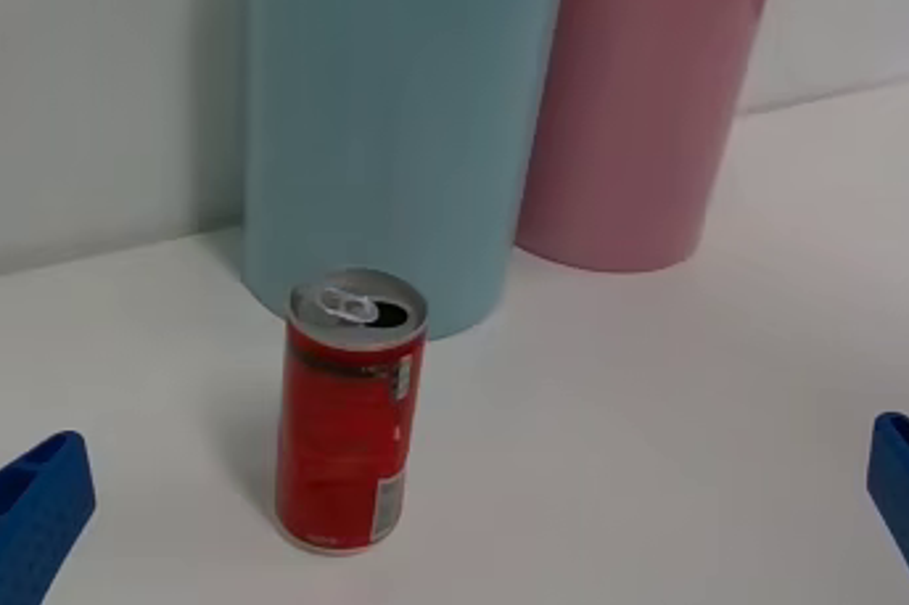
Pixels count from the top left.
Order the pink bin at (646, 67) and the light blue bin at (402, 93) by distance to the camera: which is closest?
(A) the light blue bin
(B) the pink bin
A

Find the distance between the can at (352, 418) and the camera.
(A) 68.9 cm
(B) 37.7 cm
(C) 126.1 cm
B

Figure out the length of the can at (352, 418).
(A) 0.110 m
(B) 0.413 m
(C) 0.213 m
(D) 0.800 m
A

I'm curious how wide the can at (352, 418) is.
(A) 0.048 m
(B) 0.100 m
A

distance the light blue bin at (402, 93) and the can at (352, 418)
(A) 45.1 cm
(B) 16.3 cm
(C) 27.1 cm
B

